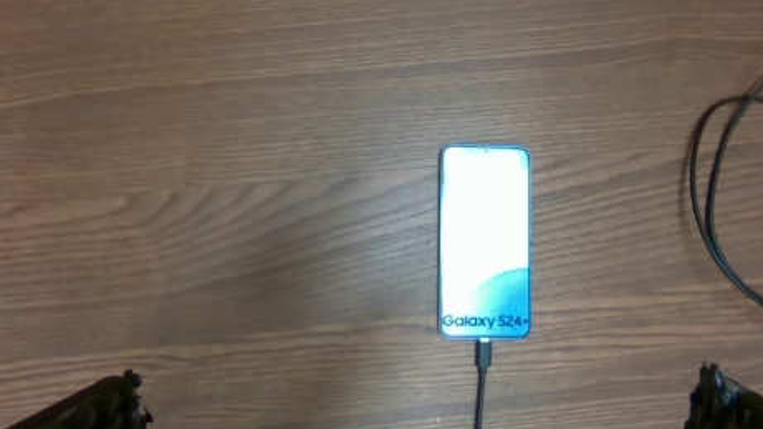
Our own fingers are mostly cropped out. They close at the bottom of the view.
Must the end effector translate rightward to align with the phone? True or false?
true

Give the along-axis distance from the fingertip plane to the phone.
~338 mm

